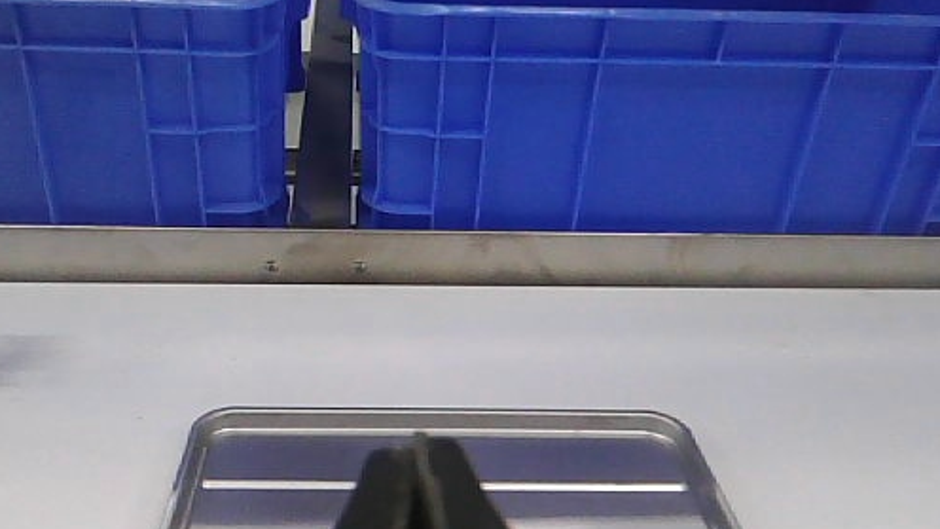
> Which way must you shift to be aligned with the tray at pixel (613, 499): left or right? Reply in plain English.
With the gripper as reference, the tray at pixel (613, 499) sits to the right.
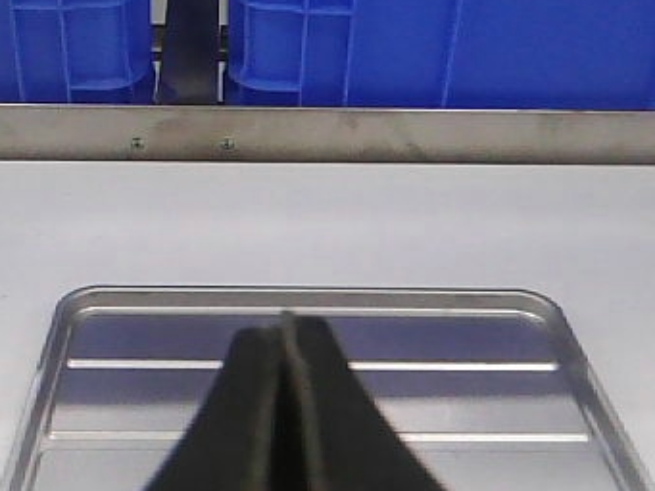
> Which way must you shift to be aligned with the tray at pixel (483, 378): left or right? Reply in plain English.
With the gripper as reference, the tray at pixel (483, 378) sits to the right.
